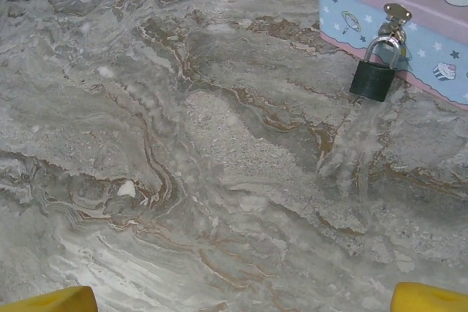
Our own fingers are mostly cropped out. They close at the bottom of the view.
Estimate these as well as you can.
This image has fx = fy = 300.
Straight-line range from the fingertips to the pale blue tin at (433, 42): 9.5 in.
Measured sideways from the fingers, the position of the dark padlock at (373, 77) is 4.4 in right.
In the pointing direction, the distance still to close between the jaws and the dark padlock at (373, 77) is 7.9 in.
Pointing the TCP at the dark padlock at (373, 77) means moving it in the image up.
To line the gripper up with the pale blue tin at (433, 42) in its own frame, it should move 5.7 in right and 2.9 in up.
